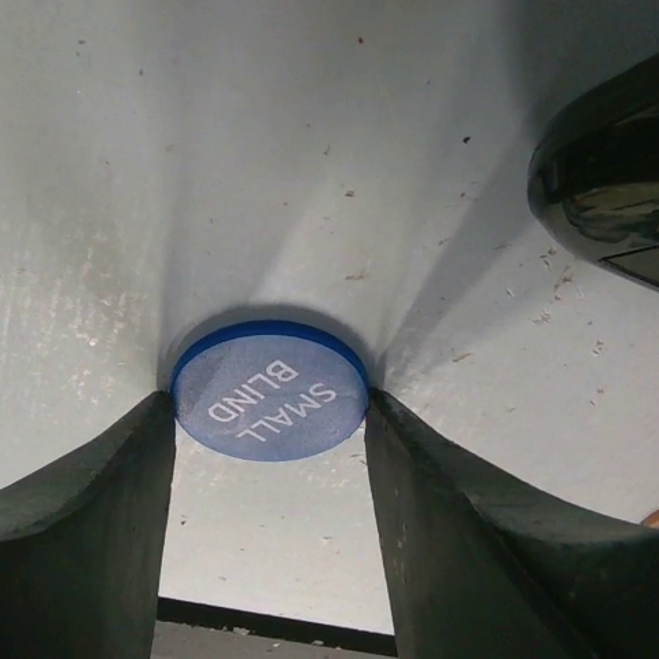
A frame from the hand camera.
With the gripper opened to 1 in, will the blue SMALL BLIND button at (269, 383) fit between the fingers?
no
